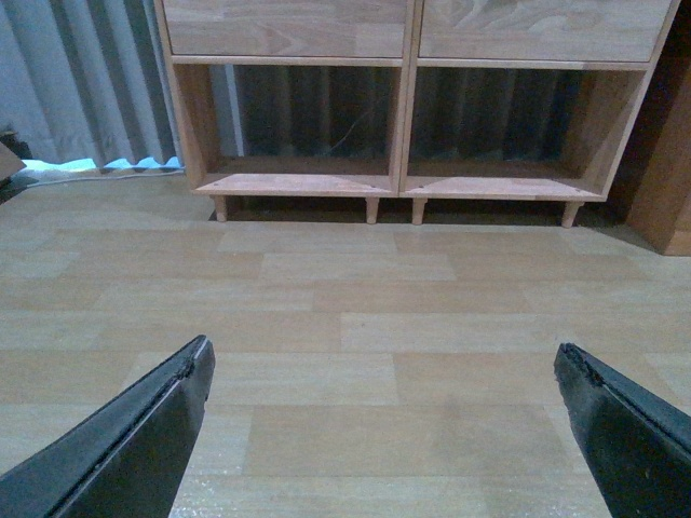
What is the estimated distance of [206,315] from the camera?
35.57 inches

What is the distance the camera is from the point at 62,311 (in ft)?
2.97

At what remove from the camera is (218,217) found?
1279mm

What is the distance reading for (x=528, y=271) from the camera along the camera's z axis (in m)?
1.06

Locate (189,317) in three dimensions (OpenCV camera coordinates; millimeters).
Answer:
(-324, 110, 896)

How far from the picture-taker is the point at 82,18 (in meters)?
1.38

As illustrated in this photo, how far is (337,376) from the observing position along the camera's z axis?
76.9 cm

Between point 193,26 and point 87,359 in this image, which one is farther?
point 193,26

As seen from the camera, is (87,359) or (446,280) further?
(446,280)

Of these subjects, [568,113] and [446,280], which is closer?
[446,280]

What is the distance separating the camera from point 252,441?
0.66 metres

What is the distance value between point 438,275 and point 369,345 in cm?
30.4

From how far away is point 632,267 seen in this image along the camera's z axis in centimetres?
109.4

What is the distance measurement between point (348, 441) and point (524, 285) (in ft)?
1.94

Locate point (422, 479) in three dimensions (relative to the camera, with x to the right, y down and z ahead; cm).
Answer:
(11.0, 30.6, 61.0)

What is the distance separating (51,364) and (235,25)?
83.3cm

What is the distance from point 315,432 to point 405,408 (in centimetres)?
15.3

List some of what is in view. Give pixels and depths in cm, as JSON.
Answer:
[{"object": "shelf", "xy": [402, 186], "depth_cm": 127.3}]
